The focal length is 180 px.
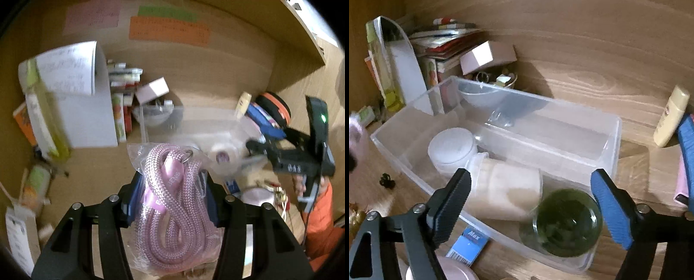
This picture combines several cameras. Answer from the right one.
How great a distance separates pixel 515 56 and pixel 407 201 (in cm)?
29.2

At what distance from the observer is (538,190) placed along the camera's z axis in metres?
0.14

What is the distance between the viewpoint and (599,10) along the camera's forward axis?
194mm

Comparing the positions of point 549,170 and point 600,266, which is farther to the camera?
point 549,170

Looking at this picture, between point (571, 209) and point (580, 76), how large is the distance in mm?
247

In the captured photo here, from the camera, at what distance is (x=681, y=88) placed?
6.72 inches

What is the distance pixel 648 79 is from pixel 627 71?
37 millimetres

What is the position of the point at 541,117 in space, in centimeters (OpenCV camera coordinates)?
(2.5, -2.9, 22.8)

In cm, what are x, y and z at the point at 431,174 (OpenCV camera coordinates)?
(-12.5, 5.0, 22.6)

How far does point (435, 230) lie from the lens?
0.07 metres

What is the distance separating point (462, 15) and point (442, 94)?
185mm

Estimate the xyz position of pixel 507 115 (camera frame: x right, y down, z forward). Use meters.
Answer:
(-0.021, -0.036, 0.262)

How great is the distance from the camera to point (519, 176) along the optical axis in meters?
0.15

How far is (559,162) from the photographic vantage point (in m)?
0.23

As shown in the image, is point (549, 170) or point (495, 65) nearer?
point (549, 170)

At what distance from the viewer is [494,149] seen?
25.8 centimetres

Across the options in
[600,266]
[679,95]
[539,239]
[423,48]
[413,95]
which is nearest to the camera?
[539,239]

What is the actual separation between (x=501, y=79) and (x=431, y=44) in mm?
132

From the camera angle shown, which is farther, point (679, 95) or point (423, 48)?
point (423, 48)

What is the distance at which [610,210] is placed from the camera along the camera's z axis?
81 millimetres

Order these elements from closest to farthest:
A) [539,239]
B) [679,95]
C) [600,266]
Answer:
[539,239] < [600,266] < [679,95]

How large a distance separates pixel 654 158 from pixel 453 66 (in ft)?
1.19

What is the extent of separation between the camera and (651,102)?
0.24 meters
